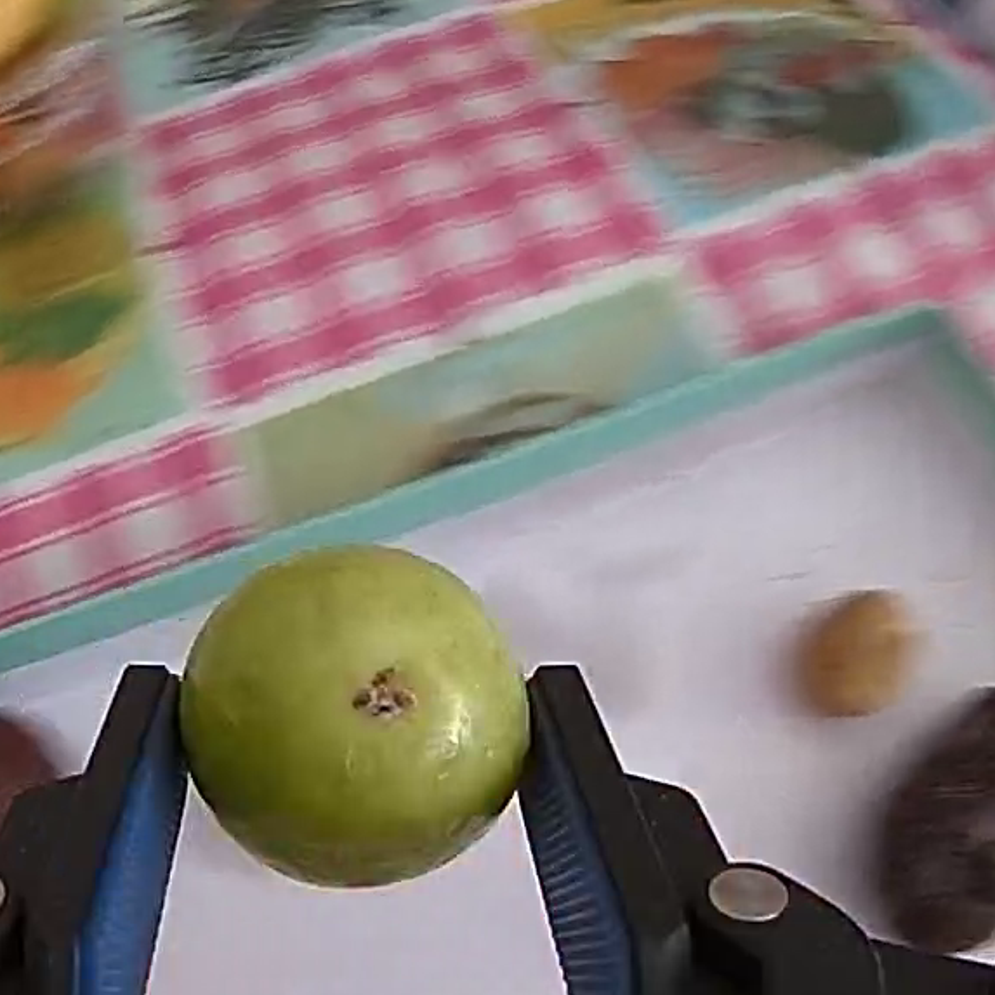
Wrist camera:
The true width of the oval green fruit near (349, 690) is 3 cm.
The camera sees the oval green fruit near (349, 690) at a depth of 10 cm.
